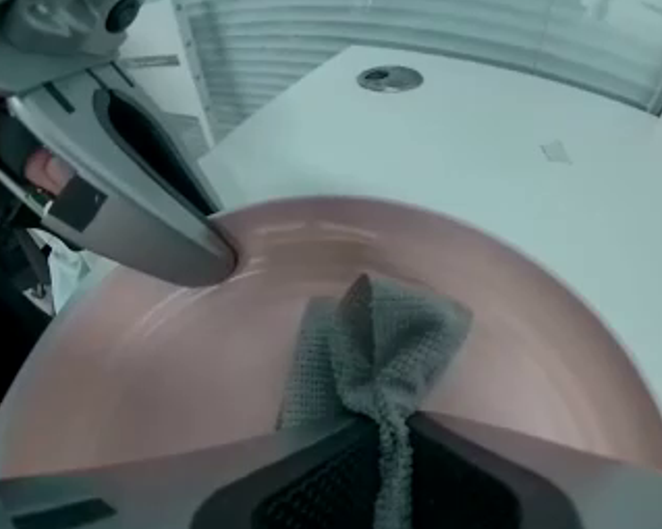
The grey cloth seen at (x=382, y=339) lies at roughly 0.109 meters from the camera.
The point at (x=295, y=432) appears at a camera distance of 0.096 meters.
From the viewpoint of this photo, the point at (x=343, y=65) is 0.315 meters away.
